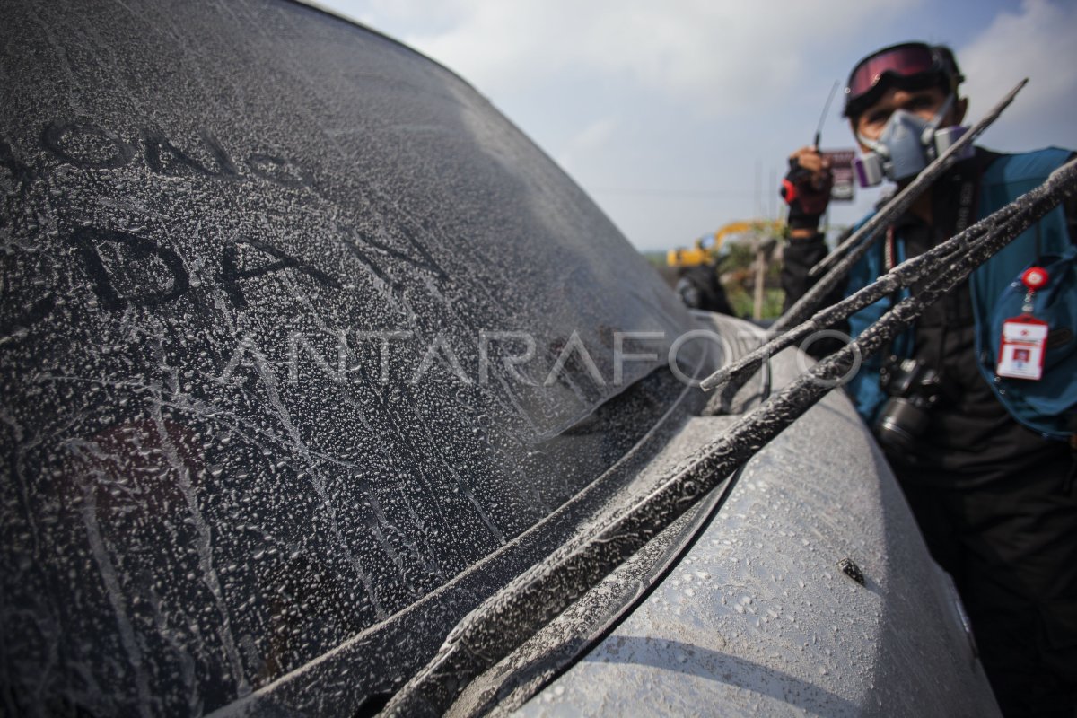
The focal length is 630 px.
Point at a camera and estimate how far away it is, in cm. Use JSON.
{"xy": [906, 404], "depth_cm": 98.7}
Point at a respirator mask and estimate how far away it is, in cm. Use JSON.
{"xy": [906, 146], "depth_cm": 102.6}
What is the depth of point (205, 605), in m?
0.39
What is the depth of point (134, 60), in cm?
51.2
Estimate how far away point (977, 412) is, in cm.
96.9
